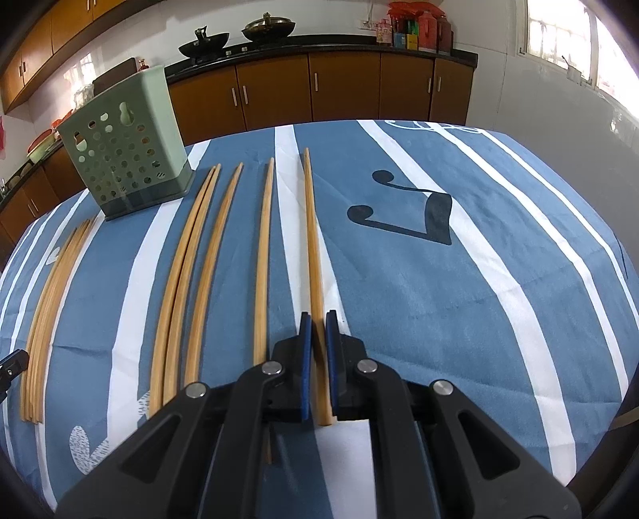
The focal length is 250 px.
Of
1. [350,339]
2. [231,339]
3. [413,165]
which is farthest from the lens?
[413,165]

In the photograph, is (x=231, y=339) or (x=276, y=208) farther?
(x=276, y=208)

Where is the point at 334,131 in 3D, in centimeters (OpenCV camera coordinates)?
(2.2, -18.4, 31.6)

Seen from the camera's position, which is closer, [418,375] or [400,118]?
[418,375]

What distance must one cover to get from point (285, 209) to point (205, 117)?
1.275 meters

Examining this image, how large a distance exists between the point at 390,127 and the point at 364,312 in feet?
1.050

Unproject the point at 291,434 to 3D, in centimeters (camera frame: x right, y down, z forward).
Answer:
(-1.3, 8.2, 9.3)

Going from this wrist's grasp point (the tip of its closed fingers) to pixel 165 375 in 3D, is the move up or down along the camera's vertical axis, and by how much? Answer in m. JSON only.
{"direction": "down", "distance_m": 0.028}

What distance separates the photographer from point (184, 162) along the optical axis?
0.751 ft

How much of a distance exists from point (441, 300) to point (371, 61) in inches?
57.29

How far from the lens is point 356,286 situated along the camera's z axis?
0.479 feet

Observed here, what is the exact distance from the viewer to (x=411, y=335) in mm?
123

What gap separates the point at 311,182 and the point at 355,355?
0.172m

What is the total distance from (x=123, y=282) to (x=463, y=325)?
24.9cm

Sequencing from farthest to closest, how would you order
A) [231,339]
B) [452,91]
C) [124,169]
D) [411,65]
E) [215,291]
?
1. [452,91]
2. [411,65]
3. [124,169]
4. [215,291]
5. [231,339]

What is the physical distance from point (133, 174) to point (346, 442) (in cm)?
28.7

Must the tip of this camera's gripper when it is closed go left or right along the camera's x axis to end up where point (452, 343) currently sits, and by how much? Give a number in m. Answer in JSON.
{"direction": "right", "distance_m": 0.073}

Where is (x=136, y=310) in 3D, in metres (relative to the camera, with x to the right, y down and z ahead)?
(-0.130, 0.036, 0.137)

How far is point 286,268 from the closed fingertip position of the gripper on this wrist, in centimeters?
4.7

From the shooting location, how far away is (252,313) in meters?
0.137

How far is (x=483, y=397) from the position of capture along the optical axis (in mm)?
94

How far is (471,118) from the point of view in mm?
1324

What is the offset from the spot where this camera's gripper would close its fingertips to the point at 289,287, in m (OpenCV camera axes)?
(-0.018, -0.020, 0.018)

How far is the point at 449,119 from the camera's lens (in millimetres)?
1363

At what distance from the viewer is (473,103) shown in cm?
123.3

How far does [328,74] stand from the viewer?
104.6 centimetres

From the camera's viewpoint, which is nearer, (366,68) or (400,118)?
(366,68)
